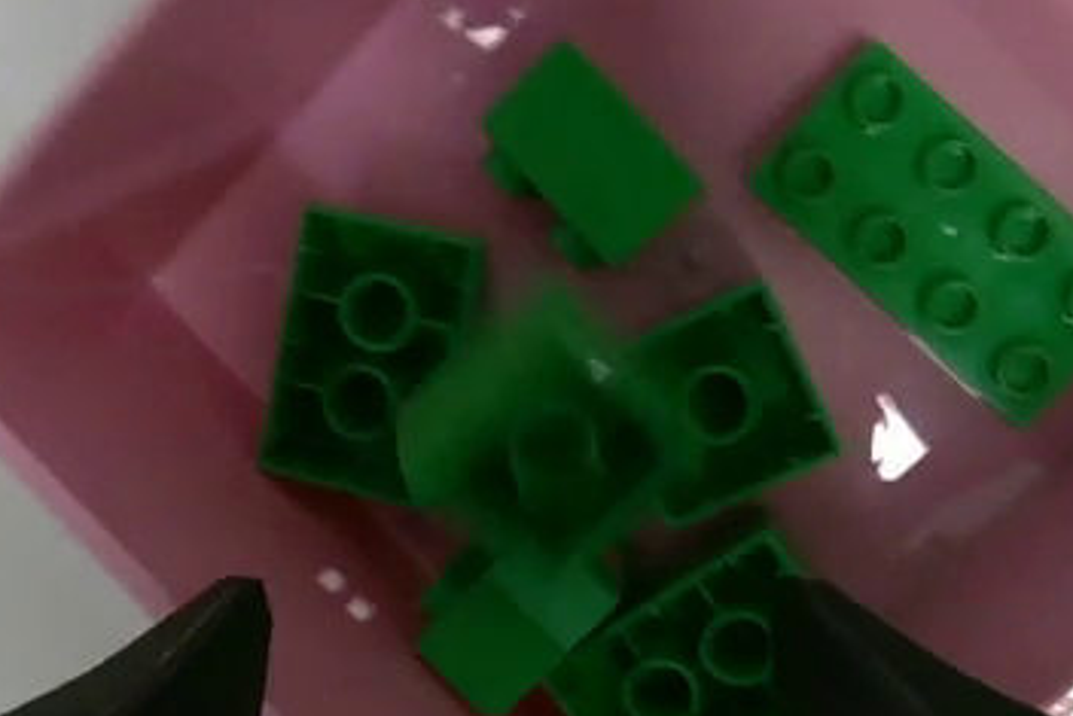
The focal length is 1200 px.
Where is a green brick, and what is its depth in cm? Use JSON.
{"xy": [888, 178], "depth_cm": 19.8}
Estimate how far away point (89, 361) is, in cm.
19.5
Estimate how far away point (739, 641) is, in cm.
20.6
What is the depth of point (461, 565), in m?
0.20
